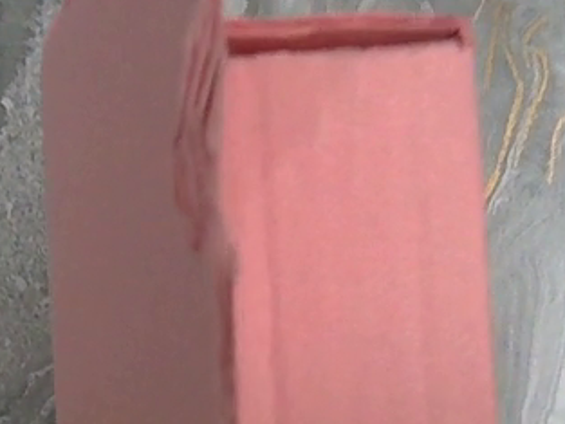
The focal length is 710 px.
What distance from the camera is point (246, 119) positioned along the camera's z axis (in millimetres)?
74

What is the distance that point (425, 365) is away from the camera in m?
0.076

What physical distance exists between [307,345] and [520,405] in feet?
0.410

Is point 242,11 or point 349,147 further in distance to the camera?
point 242,11

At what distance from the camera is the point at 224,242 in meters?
0.070

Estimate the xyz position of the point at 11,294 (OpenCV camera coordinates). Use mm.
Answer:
(-70, 21, 175)

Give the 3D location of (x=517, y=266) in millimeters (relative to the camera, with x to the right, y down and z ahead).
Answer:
(58, 14, 183)

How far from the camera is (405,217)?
77mm

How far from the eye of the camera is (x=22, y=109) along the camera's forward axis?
181mm

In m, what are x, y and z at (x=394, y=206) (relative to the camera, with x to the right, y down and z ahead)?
(0.012, 0.000, 0.077)

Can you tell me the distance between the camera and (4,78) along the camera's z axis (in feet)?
0.595

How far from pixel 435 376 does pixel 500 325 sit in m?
0.112

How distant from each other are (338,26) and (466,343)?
0.037 m

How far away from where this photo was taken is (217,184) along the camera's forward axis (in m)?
0.071

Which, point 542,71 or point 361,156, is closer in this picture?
point 361,156

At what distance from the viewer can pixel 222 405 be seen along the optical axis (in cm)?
6.8

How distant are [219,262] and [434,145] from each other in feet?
0.090

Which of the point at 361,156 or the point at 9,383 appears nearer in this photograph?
the point at 361,156

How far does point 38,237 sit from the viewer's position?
17.7 cm

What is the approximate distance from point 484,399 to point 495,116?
0.398 feet

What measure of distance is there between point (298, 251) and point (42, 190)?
12.3cm
